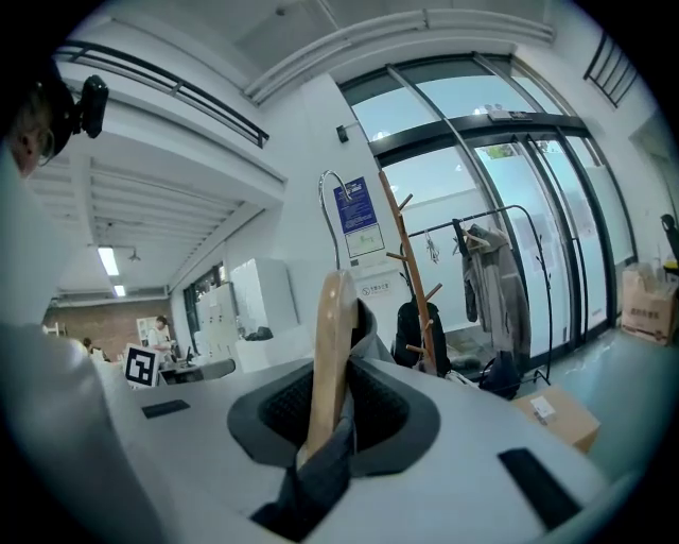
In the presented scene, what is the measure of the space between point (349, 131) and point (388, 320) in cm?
189.9

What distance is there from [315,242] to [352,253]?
1.302 feet

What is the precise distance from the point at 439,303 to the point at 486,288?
1.473 ft

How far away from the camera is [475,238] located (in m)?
0.834

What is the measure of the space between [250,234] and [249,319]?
117.9 cm

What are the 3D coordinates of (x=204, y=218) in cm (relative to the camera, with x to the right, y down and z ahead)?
(-194.0, -81.8, 181.9)

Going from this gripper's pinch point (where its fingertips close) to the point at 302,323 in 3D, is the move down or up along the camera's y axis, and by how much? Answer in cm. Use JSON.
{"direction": "down", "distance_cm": 42.3}

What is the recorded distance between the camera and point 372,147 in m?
1.503

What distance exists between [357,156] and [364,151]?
0.087 m

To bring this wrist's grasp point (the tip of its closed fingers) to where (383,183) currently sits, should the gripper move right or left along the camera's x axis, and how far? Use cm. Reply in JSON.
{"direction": "right", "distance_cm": 20.1}

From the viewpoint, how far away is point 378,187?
48.72 inches

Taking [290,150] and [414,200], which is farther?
[290,150]

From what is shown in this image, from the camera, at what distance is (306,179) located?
61.54 inches

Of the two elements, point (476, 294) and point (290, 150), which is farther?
point (290, 150)

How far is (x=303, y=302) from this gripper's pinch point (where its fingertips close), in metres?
1.490

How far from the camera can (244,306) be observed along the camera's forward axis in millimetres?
1338

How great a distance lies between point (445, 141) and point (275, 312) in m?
2.483

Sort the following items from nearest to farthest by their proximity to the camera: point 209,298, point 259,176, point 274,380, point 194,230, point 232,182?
point 274,380, point 232,182, point 259,176, point 209,298, point 194,230

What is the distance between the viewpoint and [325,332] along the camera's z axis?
3.73 inches

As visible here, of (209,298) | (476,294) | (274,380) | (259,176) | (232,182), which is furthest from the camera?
(209,298)

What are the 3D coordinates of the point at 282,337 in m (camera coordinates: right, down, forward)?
(-0.471, 0.506, 1.231)

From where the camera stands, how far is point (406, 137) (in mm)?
1355

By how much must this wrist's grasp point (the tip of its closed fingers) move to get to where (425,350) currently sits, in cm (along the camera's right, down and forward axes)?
(35.4, 24.8, 46.6)

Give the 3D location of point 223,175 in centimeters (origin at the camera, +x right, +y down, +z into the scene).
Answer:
(-97.6, -83.4, 104.0)

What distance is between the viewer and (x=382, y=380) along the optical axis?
73 millimetres

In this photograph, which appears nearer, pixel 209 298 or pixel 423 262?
pixel 423 262

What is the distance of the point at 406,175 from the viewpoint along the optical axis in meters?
1.501
